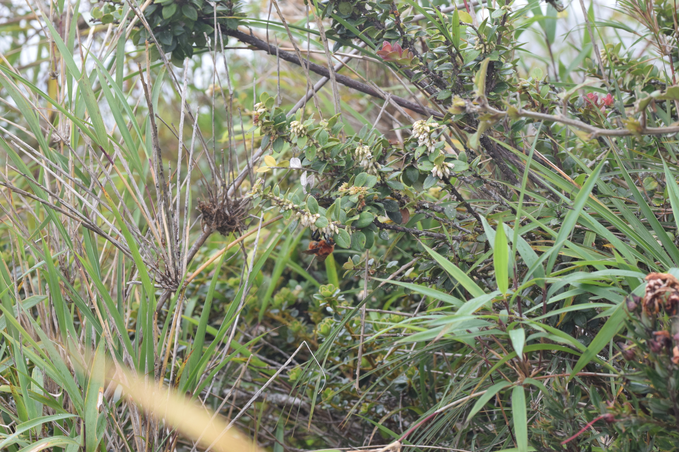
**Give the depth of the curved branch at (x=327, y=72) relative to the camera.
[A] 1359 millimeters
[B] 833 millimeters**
[B] 833 millimeters

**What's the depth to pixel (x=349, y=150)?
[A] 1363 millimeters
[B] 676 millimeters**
[B] 676 millimeters

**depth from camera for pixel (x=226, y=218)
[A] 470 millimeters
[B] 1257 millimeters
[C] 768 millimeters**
[C] 768 millimeters

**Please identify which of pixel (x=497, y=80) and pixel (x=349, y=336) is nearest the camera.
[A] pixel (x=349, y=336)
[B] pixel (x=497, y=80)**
[B] pixel (x=497, y=80)

